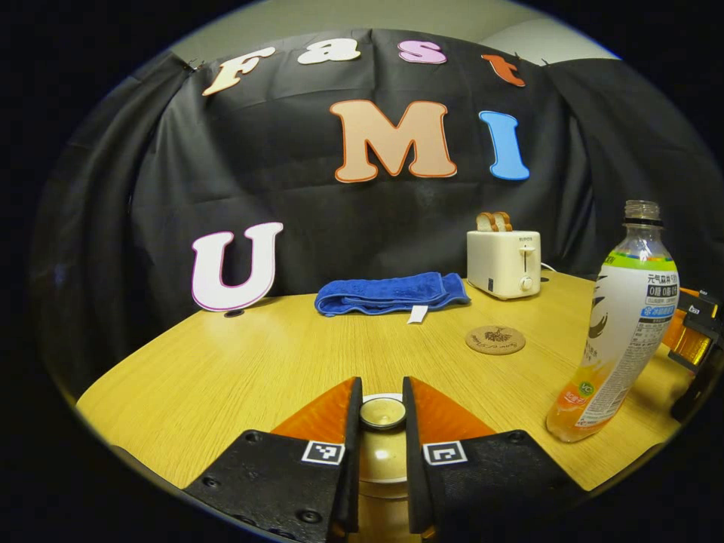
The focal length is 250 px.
- point (459, 229) z-depth: 762 mm
- camera range to point (238, 188): 732 mm
- point (460, 368) range from camera: 277 mm
- spatial distance point (460, 368) to point (459, 229): 611 mm
- nearer of point (486, 243) and point (296, 216): point (486, 243)
